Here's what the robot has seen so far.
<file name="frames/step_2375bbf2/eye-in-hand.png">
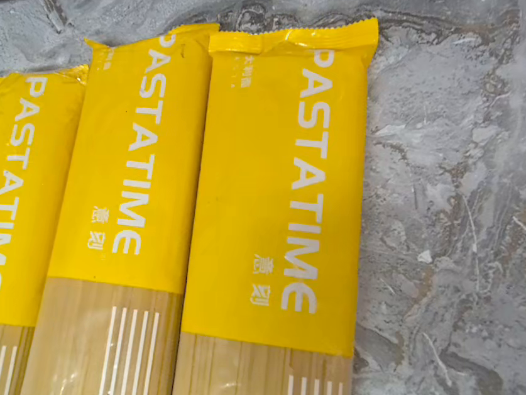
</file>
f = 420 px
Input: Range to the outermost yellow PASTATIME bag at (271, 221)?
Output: Looks like 0.210 m.
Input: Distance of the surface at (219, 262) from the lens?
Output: The camera is 0.211 m from the surface at (219, 262).
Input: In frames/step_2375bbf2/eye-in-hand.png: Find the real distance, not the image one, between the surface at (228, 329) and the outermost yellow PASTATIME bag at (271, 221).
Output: Approximately 0.054 m.
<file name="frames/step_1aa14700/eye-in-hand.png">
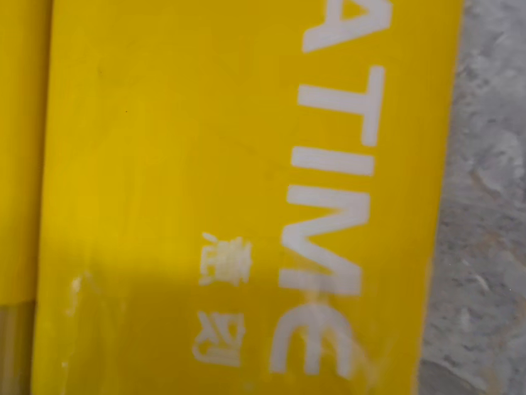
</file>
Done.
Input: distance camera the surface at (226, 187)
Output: It's about 0.078 m away.
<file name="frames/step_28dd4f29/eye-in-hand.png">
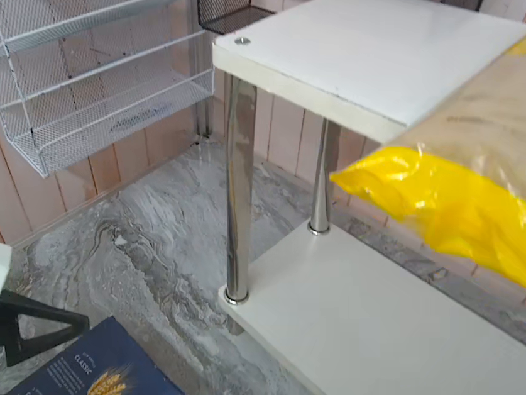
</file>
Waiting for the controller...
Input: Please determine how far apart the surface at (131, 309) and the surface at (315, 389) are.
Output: Straight line: 0.273 m.
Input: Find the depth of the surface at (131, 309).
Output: 0.562 m, roughly.
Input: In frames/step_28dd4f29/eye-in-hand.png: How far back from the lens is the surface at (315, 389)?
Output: I'd estimate 0.436 m.
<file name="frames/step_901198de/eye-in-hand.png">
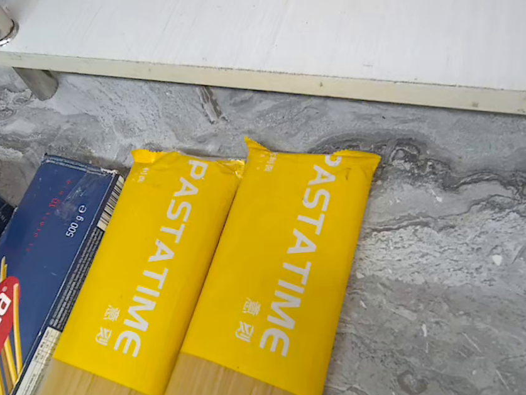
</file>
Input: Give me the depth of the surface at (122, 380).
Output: Close to 0.229 m.
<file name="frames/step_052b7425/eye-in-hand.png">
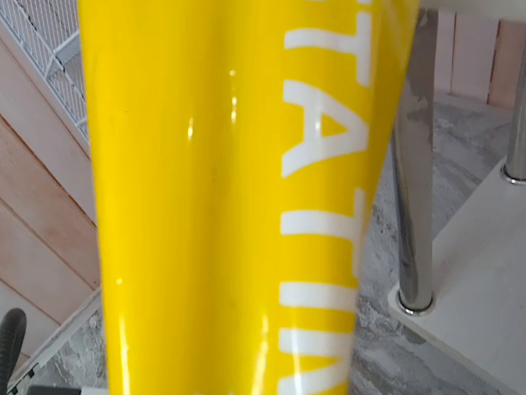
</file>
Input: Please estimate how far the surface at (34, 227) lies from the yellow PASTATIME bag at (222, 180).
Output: It's about 0.555 m.
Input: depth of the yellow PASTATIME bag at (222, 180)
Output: It's 0.071 m away.
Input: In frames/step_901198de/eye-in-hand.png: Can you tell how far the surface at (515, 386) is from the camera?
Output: 0.232 m, roughly.
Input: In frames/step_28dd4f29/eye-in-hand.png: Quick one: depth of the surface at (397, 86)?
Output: Around 0.282 m.
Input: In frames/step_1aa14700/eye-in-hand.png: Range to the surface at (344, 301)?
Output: It's roughly 0.080 m from the lens.
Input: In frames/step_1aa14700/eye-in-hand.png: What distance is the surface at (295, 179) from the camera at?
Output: Maybe 0.079 m.
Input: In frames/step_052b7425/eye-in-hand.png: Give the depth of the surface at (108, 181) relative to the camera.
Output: Around 0.069 m.
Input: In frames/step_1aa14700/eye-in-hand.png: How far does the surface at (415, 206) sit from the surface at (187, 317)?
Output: 0.047 m
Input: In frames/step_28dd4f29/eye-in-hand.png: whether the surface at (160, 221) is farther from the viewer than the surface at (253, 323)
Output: yes
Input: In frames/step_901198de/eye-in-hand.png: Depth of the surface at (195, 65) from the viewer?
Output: About 0.288 m.
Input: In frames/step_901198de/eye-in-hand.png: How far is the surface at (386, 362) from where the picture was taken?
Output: 0.244 m from the camera.
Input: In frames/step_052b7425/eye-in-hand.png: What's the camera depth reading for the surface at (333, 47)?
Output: It's 0.071 m away.
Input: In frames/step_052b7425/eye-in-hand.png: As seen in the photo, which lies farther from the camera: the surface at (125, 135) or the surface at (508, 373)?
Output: The surface at (508, 373).
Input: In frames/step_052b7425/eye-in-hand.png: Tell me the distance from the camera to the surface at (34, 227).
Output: It's 0.535 m away.
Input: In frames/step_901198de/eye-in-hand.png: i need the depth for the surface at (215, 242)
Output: 0.276 m.
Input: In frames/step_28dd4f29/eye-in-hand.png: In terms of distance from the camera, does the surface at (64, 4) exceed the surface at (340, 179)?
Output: yes
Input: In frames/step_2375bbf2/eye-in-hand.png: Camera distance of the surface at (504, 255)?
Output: About 0.211 m.
